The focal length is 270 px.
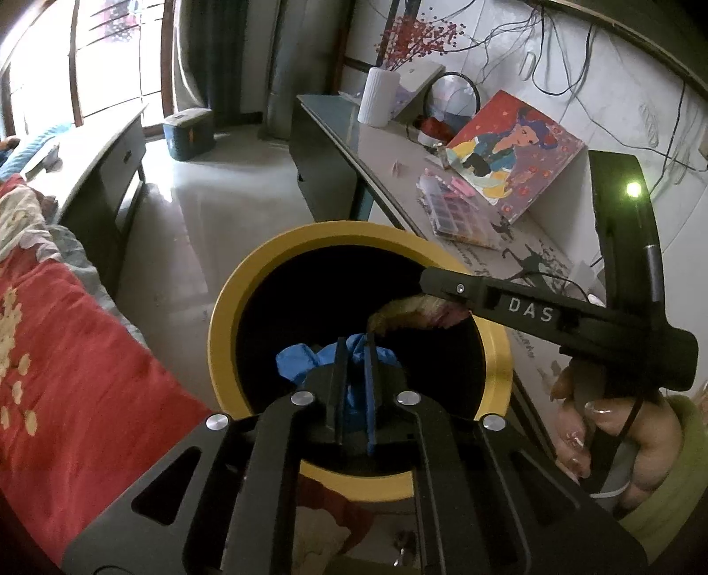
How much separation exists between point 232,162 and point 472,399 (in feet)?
4.88

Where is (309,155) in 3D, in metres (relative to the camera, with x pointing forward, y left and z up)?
(0.868, 0.153, 0.440)

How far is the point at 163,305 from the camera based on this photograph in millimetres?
708

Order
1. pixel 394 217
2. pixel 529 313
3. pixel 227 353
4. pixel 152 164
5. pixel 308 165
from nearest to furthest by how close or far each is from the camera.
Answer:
pixel 529 313
pixel 227 353
pixel 394 217
pixel 308 165
pixel 152 164

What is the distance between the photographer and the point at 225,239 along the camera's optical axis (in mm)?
927

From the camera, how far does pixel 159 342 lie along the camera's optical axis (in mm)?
634

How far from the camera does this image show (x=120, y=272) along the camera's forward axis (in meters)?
0.73

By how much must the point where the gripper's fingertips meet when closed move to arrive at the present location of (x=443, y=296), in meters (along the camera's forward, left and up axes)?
(0.037, -0.057, 0.026)

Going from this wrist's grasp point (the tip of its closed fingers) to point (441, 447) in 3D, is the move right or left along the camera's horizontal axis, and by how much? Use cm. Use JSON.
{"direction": "right", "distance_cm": 2.2}

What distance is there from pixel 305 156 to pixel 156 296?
28.16 inches

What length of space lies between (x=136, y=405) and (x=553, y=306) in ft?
0.61

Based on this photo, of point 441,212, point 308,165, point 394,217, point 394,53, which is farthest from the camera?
point 308,165

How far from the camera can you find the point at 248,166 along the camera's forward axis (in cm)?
124.6

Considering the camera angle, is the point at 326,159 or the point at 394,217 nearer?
the point at 394,217

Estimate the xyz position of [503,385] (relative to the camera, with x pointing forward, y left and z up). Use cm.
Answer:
(20.2, -13.2, -9.1)

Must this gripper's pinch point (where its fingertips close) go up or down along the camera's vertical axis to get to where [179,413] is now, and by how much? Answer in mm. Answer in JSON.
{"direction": "down", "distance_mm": 26}

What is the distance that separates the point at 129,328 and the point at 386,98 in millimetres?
839

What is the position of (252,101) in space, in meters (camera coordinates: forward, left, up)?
(1.451, 0.686, 1.210)

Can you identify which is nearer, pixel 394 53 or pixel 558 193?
pixel 558 193

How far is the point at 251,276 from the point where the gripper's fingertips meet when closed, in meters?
0.14

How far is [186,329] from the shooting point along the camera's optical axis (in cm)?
68.6

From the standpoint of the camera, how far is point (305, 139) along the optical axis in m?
0.88

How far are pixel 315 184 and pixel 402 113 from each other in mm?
403

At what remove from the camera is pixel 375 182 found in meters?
0.54

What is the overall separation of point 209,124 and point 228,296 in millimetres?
1521

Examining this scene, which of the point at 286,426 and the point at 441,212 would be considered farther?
the point at 441,212

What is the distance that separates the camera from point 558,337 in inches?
3.15
